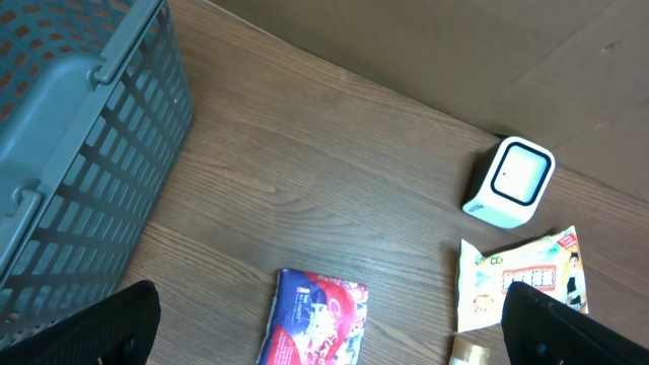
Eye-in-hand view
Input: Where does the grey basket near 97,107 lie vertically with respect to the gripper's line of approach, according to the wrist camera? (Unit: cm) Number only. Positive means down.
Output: -1.4
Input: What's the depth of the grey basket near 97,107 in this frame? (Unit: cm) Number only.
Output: 25.0
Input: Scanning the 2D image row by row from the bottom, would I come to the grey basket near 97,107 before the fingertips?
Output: no
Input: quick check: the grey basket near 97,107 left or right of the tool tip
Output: left
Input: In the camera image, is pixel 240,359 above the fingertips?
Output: no
